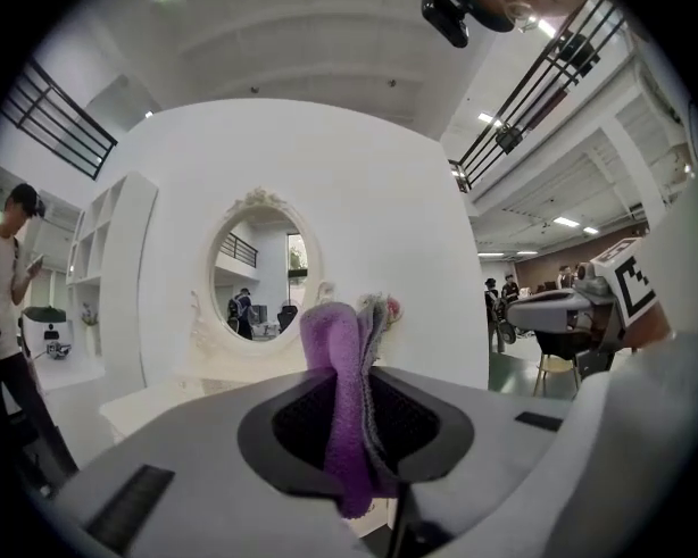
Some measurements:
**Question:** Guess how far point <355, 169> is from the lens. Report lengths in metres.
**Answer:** about 0.780 metres

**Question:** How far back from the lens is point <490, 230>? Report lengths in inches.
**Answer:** about 135.2 inches

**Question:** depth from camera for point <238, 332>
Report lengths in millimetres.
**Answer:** about 648 millimetres

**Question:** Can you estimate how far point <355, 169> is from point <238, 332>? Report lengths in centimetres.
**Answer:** about 94.6 centimetres

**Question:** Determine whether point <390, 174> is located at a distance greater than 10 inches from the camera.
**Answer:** yep

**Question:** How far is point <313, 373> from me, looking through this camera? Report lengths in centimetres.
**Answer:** about 9.5 centimetres

